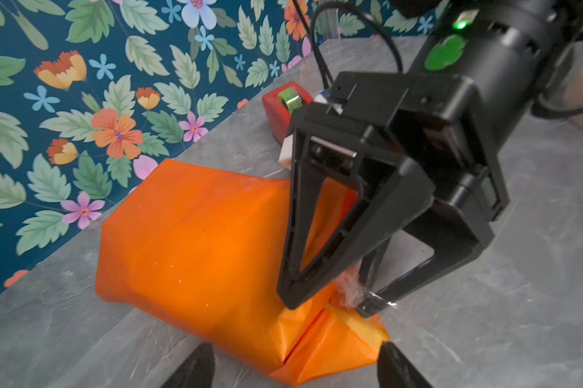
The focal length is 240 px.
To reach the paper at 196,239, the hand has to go left.
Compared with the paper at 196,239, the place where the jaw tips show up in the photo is lower.
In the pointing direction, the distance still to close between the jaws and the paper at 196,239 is 0.108 m.
